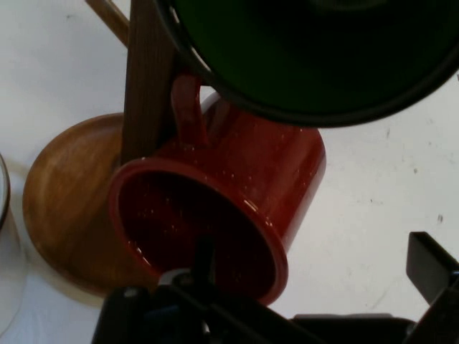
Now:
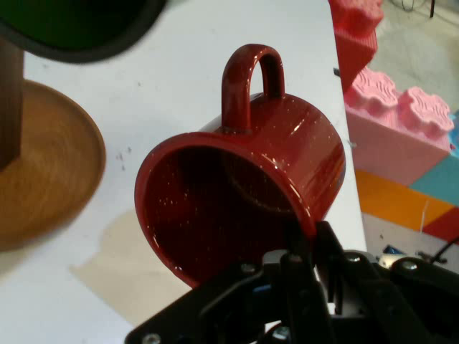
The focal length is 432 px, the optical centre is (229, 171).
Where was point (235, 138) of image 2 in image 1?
moved
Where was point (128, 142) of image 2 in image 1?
hidden
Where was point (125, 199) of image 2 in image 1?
hidden
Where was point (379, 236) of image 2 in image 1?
out of view
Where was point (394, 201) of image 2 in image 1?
out of view
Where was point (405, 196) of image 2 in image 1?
out of view
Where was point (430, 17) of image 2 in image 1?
out of view
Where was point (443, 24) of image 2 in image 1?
out of view
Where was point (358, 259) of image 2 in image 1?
on the gripper
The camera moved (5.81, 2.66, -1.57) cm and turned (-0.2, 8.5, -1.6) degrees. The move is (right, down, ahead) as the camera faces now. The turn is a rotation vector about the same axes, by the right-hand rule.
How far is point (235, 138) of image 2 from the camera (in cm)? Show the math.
Same point in image 1: it moved, so can't triangulate
Estimated depth ~ 17.1 cm
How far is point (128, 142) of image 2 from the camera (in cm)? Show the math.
Same point in image 1: hidden, so can't triangulate
Estimated depth ~ 37.7 cm
